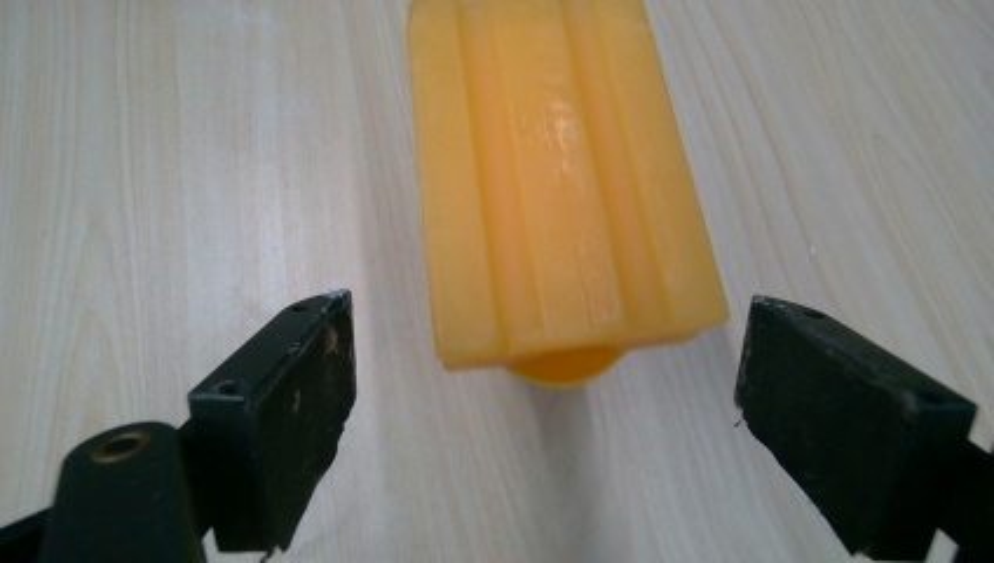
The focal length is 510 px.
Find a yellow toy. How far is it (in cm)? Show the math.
Position in the image: (561, 177)
Opposite edges: (422, 199), (691, 175)
Size in pixels = √((691 - 422)² + (199 - 175)²) = 270 px
Physical size ≈ 6.9 cm
Depth = focal length · physical size / size in pixels = 510 · 6.9 / 270 = 13.0 cm
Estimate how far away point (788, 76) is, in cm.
24.4
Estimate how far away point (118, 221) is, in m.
0.22
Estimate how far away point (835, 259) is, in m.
0.22
